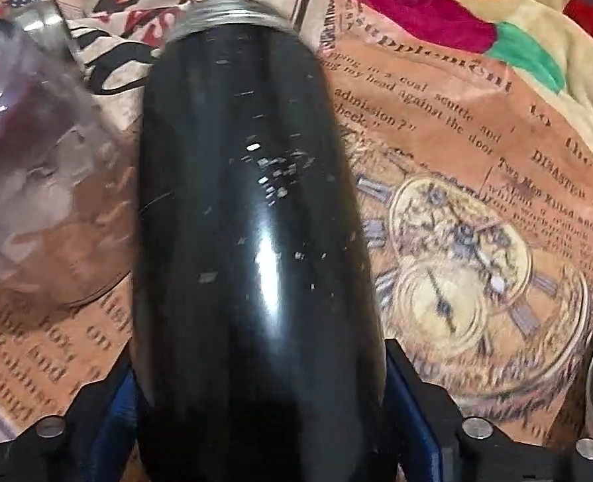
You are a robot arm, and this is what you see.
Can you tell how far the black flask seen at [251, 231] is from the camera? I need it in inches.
3.2 in.
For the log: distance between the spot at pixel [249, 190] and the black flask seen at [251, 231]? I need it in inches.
0.4 in.
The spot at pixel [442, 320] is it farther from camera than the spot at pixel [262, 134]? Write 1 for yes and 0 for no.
1
